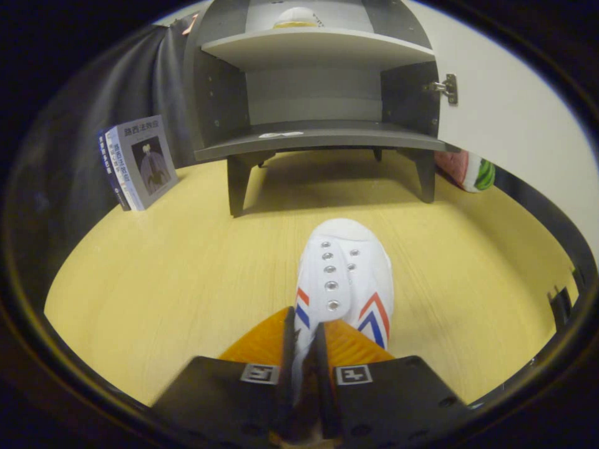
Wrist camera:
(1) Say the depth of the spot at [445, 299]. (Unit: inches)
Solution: Around 6 in.
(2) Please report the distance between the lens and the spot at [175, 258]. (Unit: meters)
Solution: The camera is 0.25 m from the spot at [175, 258].
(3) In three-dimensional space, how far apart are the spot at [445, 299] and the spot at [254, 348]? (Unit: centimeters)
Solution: Estimated: 19 cm.
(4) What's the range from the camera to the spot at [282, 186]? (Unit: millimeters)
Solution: Estimated at 381 mm.
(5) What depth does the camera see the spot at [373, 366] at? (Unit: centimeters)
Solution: 6 cm or so.
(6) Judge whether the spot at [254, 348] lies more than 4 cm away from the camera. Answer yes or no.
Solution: yes
